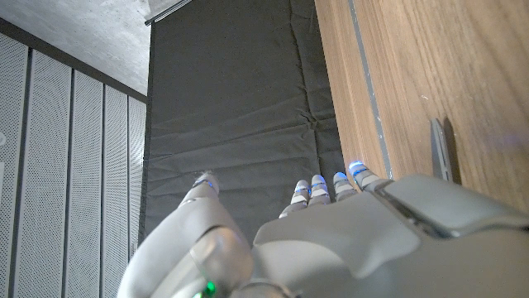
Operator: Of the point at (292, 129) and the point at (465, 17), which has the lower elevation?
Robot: the point at (465, 17)
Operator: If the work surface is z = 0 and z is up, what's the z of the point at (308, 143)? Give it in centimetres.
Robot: approx. 8 cm
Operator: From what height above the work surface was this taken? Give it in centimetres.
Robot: approx. 11 cm
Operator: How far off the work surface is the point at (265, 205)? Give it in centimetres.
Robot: approx. 26 cm
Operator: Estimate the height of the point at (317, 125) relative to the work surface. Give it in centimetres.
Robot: approx. 4 cm
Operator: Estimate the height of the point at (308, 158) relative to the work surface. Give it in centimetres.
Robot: approx. 9 cm
